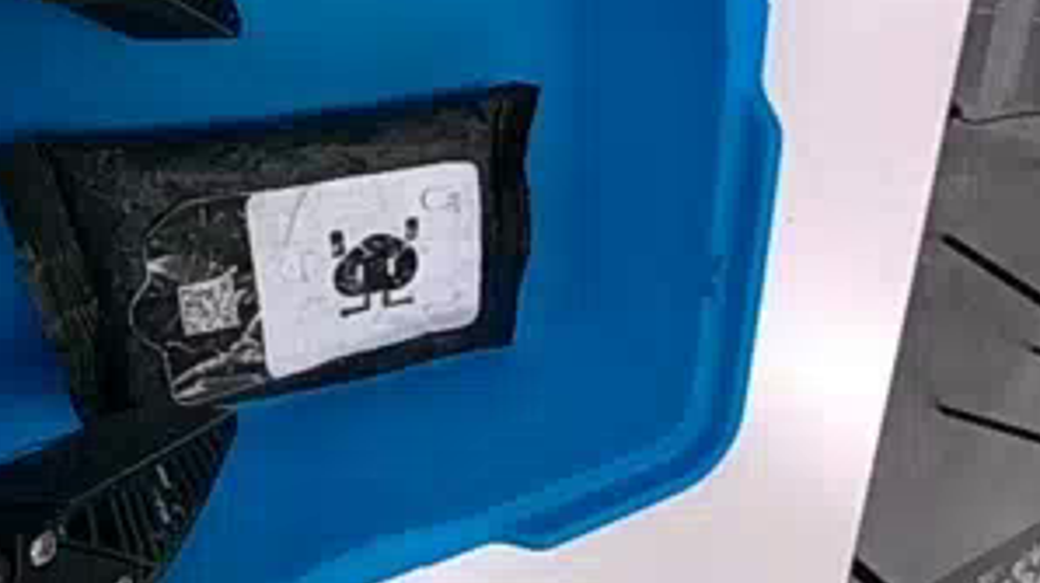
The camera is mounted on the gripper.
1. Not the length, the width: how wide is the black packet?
approx. 7.7 centimetres
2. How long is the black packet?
approx. 13.8 centimetres
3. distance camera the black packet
approx. 19.9 centimetres
